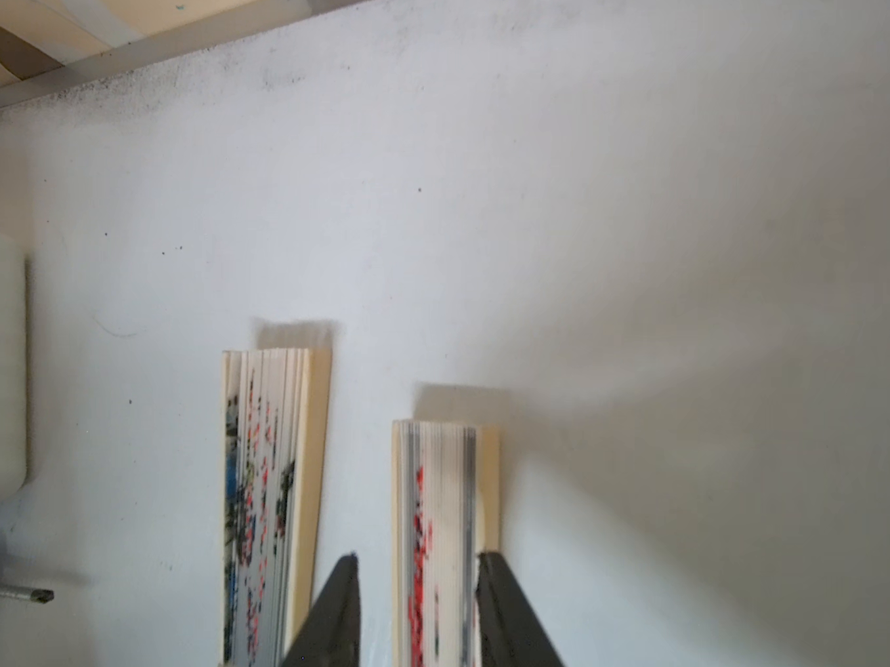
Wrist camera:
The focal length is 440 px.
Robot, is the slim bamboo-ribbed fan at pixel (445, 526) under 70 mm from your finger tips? yep
